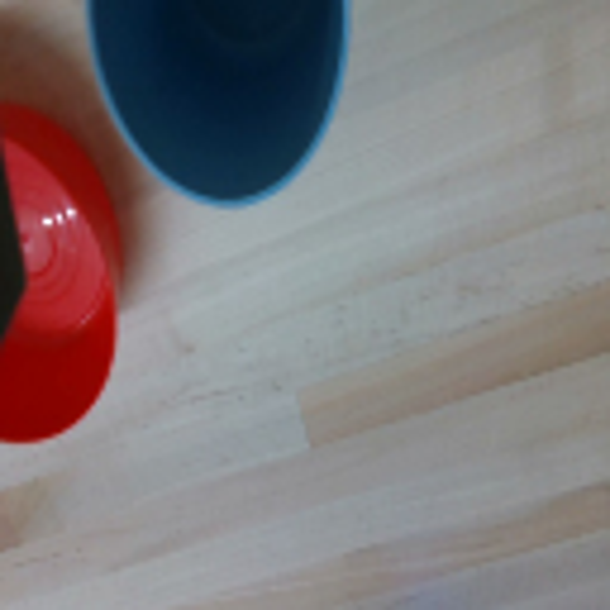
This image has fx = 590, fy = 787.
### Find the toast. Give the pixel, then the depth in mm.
not visible

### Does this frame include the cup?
yep

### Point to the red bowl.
(x=50, y=297)

